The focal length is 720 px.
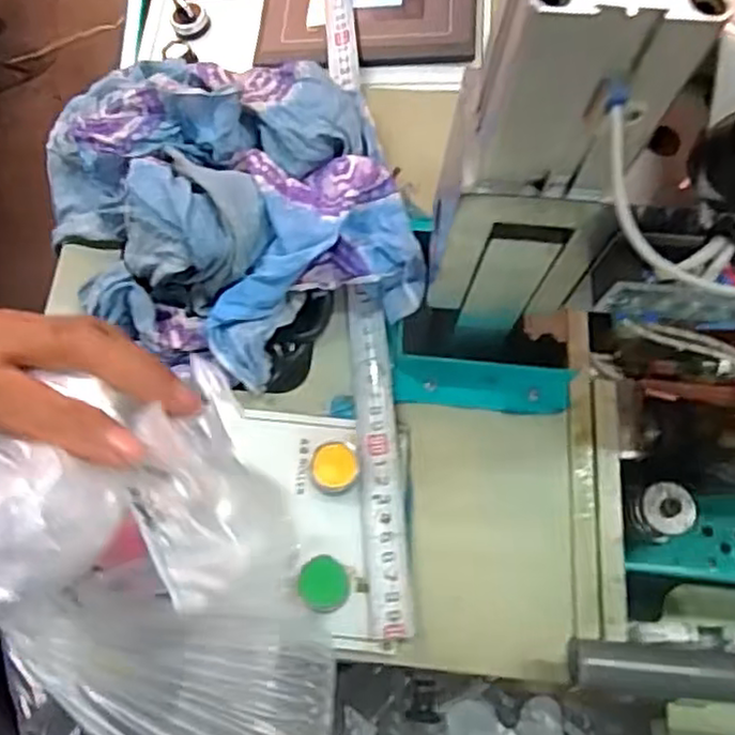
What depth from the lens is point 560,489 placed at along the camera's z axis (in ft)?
1.370

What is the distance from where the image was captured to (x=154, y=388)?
27.1 centimetres

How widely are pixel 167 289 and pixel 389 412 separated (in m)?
0.152

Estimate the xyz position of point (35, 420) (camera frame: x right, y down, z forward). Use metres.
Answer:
(-0.111, 0.018, 0.239)

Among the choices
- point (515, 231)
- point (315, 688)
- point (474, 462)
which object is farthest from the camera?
point (474, 462)

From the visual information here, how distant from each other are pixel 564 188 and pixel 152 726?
0.263 meters

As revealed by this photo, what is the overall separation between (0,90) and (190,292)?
166.7 cm

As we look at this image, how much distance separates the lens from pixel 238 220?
384 millimetres

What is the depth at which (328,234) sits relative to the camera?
0.406m

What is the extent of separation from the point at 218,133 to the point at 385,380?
17.4cm

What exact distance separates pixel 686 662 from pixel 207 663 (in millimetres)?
216

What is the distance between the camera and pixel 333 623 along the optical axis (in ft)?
1.261

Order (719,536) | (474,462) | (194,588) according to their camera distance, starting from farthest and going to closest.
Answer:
(719,536) > (474,462) > (194,588)

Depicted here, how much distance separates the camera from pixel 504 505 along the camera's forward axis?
41.7cm

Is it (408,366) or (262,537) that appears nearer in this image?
(262,537)

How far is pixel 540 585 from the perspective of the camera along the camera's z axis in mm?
400

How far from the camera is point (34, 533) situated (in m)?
0.217

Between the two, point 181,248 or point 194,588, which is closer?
point 194,588

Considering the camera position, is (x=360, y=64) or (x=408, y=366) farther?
(x=360, y=64)

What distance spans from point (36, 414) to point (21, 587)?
0.055 metres

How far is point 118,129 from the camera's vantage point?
15.89 inches

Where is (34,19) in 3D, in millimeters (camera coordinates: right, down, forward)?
(-893, -931, 1821)

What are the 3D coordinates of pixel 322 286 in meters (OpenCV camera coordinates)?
(-0.027, -0.048, 0.427)
